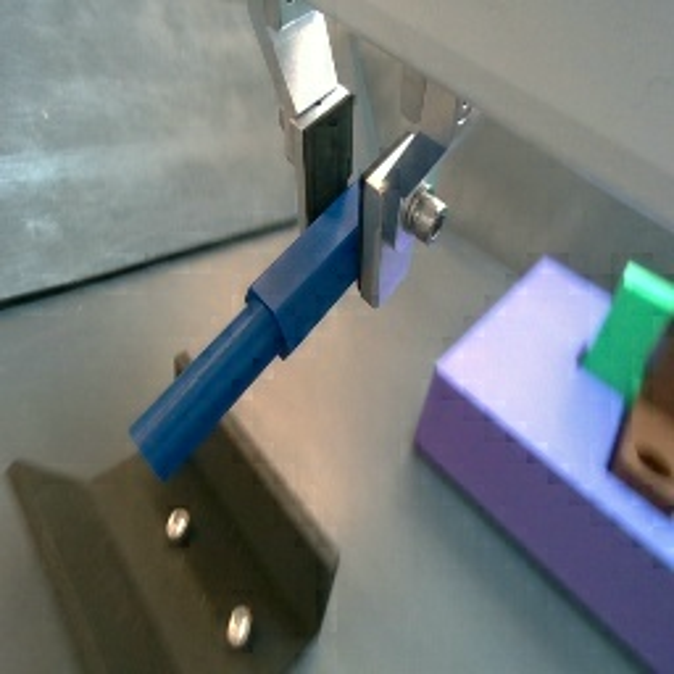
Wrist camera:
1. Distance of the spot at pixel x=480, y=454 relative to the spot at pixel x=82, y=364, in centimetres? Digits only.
26.0
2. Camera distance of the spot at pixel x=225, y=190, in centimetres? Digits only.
41.4
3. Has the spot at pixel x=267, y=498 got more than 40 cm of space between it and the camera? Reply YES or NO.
NO
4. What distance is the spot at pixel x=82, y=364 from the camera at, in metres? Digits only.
0.272
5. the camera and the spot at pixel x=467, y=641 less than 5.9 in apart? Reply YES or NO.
NO
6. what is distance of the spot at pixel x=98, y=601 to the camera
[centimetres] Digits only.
15.7
